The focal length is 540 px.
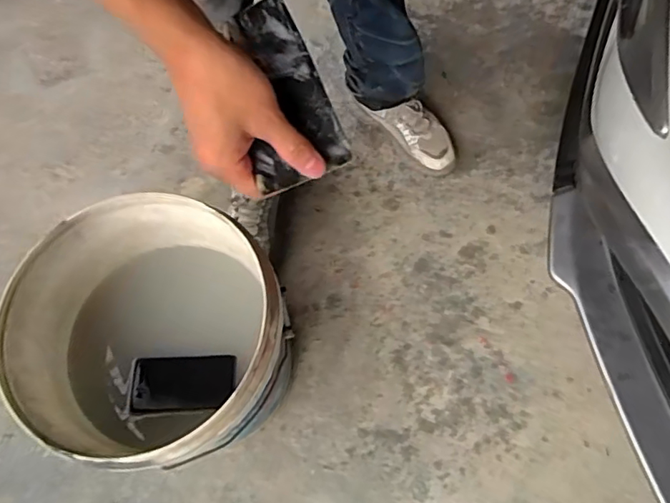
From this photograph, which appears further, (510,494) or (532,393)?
(532,393)

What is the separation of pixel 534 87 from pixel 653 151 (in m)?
0.755

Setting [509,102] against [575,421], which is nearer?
[575,421]

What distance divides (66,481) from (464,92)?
1.006 metres

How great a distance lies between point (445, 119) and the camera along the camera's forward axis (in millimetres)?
1075

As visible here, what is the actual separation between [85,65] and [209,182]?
41.4cm

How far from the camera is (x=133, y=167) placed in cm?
106.5

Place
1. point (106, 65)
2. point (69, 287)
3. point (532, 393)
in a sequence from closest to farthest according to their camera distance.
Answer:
point (69, 287), point (532, 393), point (106, 65)

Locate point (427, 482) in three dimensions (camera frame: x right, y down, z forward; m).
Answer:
(0.146, 0.364, 0.851)

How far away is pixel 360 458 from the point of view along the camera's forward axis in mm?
859

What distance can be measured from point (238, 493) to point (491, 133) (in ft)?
2.637

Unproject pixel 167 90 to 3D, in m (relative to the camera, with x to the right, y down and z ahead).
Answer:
(-0.343, -0.331, 1.108)

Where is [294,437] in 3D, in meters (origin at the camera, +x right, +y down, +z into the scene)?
(-0.064, 0.301, 0.879)

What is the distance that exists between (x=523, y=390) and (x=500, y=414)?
61mm

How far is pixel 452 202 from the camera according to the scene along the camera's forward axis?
102.2 cm

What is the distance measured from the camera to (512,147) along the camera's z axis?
106.2cm

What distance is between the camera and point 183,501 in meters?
0.852

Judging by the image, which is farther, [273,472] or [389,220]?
[389,220]

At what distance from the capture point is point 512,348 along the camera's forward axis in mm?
915

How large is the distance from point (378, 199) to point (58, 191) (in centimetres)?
61.6

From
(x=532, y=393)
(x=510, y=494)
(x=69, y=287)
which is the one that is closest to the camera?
(x=69, y=287)

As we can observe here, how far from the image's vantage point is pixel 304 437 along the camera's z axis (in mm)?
882

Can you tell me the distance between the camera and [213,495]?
85.2 cm
